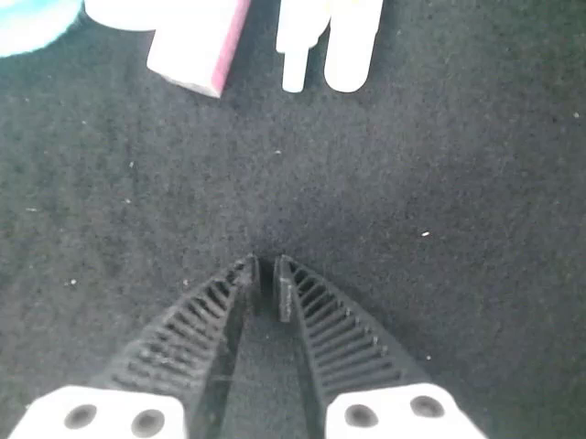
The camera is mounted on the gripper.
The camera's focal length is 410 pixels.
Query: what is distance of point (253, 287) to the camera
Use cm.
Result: approx. 11 cm
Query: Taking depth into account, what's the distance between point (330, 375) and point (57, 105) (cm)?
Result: approx. 11 cm
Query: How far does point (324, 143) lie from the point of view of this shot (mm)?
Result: approx. 120 mm
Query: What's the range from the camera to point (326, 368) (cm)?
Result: approx. 8 cm
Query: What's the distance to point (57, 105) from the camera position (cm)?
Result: approx. 12 cm
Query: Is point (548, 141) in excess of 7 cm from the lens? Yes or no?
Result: yes
